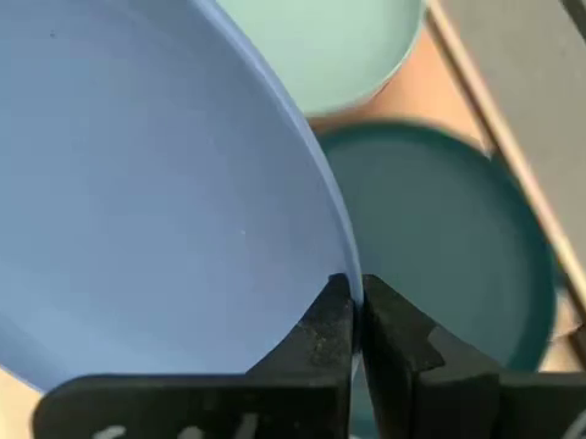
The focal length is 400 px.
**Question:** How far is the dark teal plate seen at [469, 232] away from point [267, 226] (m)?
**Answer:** 0.19 m

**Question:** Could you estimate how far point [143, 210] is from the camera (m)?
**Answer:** 0.13 m

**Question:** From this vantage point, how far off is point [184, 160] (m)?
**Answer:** 0.12 m

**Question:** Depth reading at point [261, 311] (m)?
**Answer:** 0.13 m

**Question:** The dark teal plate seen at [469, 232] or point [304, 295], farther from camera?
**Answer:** the dark teal plate seen at [469, 232]

